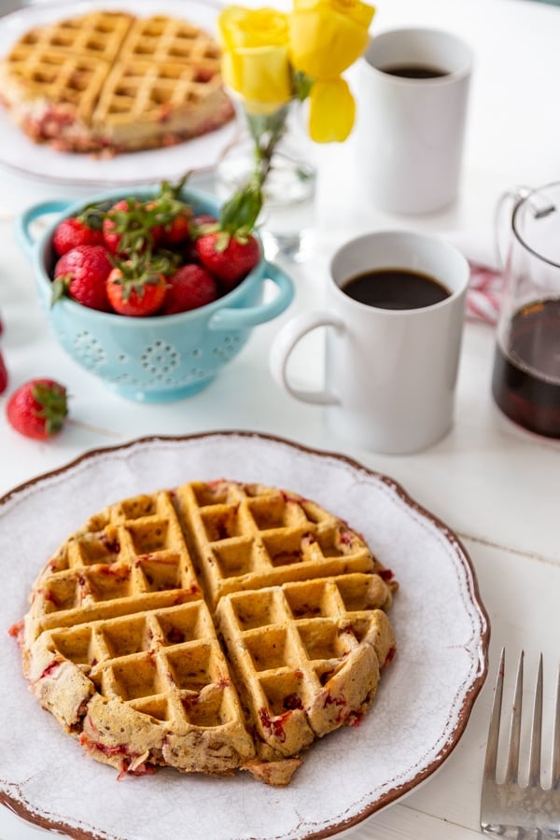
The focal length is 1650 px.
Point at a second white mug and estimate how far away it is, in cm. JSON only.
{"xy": [385, 346], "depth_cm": 92.6}
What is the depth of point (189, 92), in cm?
117.6
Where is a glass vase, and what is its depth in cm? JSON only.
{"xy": [280, 179], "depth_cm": 110.9}
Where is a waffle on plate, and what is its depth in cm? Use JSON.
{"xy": [207, 631], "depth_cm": 83.4}
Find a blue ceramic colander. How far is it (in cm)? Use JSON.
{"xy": [154, 338], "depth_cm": 94.0}
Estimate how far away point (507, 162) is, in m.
1.18
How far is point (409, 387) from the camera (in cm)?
94.5
